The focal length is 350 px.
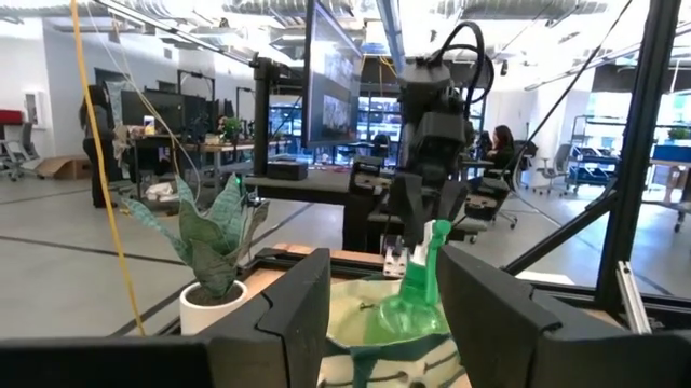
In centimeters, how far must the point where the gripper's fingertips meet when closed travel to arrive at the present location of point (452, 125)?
30.9

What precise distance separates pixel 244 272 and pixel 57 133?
22.074 ft

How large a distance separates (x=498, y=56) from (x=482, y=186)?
5294 mm

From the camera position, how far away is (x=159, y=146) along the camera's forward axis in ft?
14.060

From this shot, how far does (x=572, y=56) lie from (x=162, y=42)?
234.09 inches

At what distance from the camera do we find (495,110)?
501.7cm

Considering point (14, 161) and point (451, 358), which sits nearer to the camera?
point (451, 358)

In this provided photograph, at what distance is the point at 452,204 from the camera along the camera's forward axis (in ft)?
1.258

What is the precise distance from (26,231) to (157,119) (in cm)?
172.1

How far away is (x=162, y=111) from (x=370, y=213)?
164.53 inches

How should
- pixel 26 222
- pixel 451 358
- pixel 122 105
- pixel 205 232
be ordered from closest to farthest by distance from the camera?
pixel 451 358
pixel 205 232
pixel 26 222
pixel 122 105

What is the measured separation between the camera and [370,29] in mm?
5070

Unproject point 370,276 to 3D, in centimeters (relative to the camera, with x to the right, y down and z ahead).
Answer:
(4.8, 16.9, 74.8)

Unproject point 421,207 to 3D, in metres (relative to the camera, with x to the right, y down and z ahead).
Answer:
(0.078, 0.011, 0.371)

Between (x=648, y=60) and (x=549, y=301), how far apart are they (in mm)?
760

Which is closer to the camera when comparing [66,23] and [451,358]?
[451,358]

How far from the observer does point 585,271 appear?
3.008 m

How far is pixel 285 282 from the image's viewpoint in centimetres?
7.9

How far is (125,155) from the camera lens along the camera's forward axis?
4295 millimetres

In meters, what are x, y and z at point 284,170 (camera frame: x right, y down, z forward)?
(-0.212, -0.088, 1.160)

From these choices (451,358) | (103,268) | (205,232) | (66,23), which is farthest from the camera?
(66,23)

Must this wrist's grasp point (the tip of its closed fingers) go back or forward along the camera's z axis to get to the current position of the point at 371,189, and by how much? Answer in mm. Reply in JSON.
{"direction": "forward", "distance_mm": 325}

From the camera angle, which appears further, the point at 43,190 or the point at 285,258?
the point at 43,190

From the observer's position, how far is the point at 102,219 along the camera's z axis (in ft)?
12.659

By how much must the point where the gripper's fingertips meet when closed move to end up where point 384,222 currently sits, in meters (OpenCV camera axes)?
(0.101, 0.058, 0.961)

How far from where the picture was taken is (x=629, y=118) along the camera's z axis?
62.5 cm

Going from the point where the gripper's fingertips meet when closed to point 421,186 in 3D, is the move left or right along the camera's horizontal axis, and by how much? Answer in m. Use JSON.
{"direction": "right", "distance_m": 0.075}
